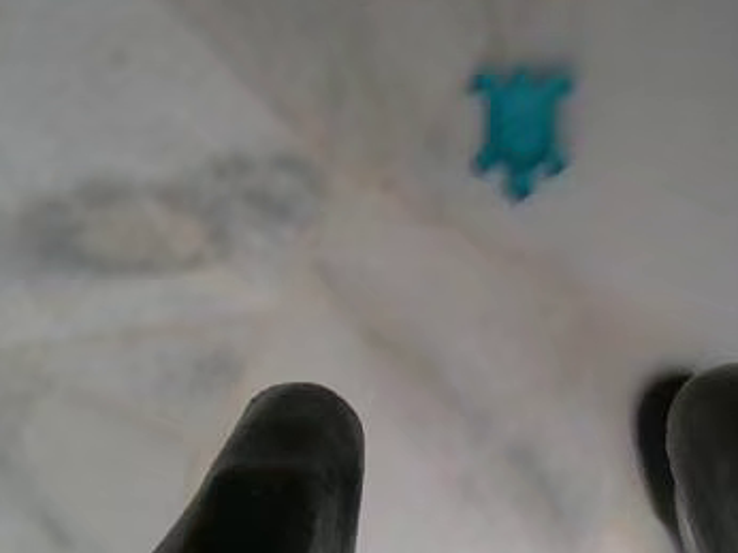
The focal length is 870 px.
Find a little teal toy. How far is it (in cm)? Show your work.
Location: (523, 127)
Edge pixels: (521, 65), (521, 199)
Span in the image = 199 - 65 = 134 px
Real span: about 9.2 cm
Distance = focal length * real span / span in the image = 870 * 9.2 / 134 = 59.7 cm
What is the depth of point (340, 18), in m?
0.625
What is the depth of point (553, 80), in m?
0.598
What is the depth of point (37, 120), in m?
0.678
